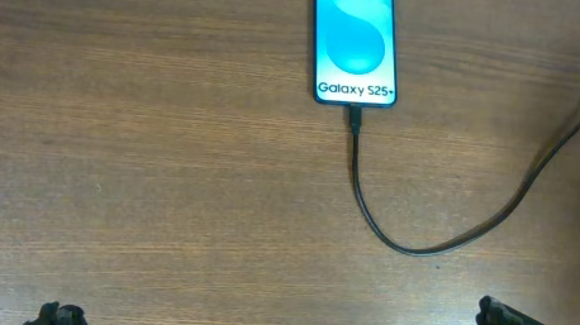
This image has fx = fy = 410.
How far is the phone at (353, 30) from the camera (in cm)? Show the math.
Physical size ≈ 7.4 cm
Edge pixels: (315, 30), (394, 30)
Size in pixels = 394 - 315 = 79 px
Depth = focal length * physical size / size in pixels = 410 * 7.4 / 79 = 38.4 cm
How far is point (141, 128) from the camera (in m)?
0.339
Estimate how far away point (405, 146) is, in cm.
37.3
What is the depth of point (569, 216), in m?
0.389
